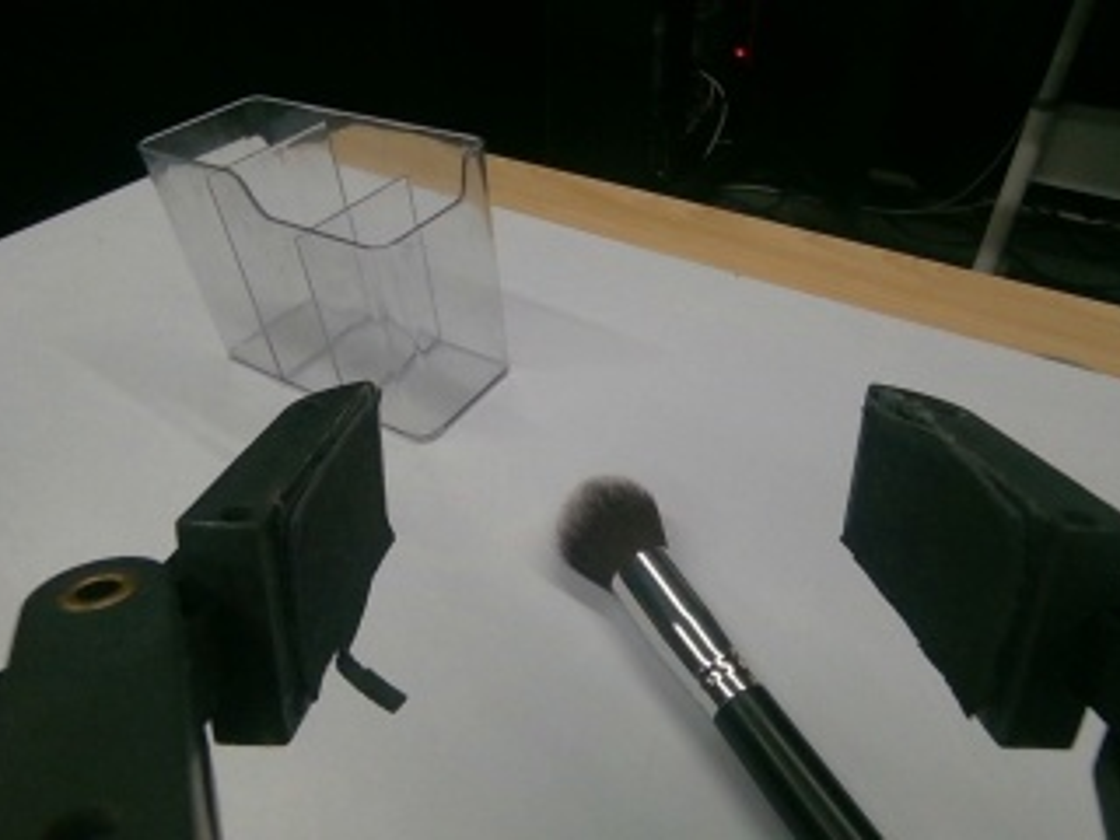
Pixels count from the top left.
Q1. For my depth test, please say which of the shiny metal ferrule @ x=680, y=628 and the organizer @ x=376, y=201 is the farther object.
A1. organizer

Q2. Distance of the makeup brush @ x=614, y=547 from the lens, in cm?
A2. 22.8

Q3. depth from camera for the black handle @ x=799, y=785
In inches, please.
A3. 7.0

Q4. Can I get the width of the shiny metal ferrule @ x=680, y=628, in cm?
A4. 1.8

